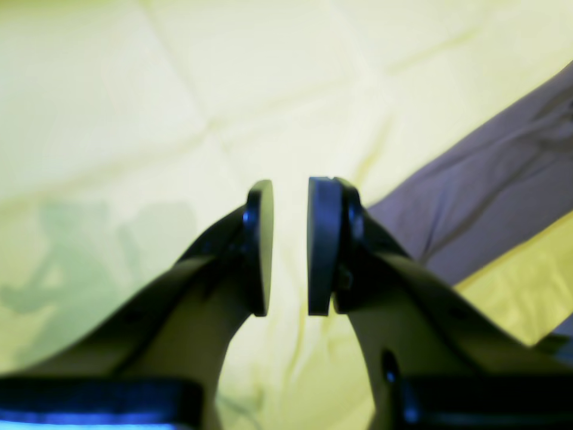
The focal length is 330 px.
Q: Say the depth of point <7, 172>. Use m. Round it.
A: Approximately 0.30 m.
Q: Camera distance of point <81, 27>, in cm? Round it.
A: Approximately 33 cm.
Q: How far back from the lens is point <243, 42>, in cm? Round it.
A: Approximately 36 cm.
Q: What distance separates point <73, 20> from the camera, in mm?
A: Approximately 328 mm.
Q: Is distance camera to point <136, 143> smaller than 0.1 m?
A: No.
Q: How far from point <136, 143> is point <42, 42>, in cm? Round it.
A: Approximately 13 cm.
